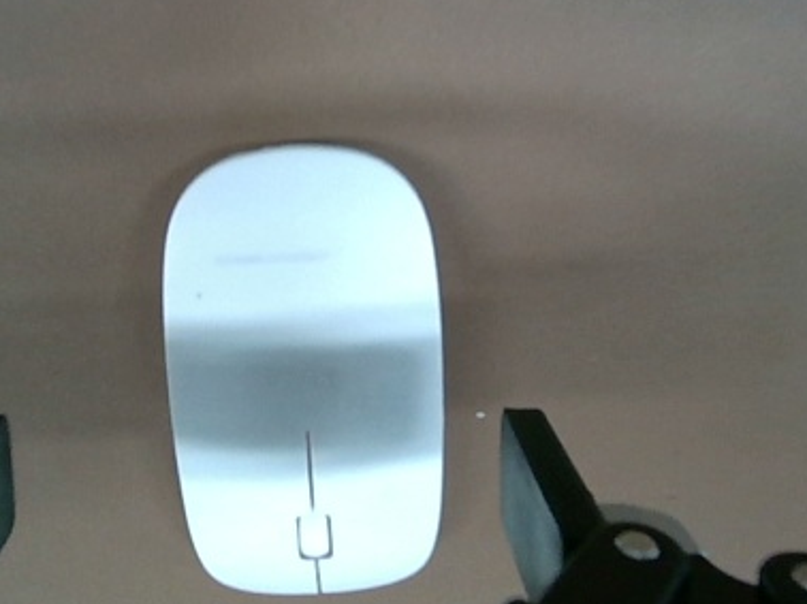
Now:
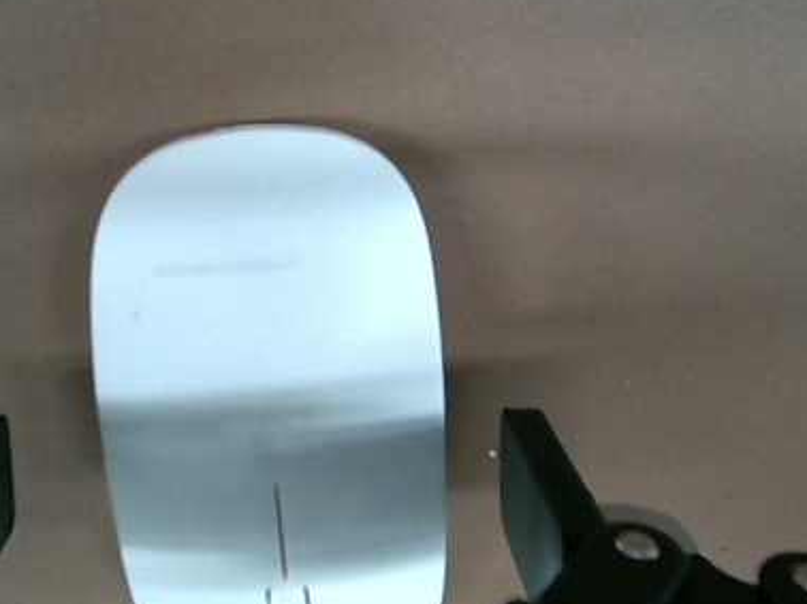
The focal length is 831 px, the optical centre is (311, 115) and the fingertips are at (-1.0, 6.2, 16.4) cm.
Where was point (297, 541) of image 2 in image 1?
[324, 457]
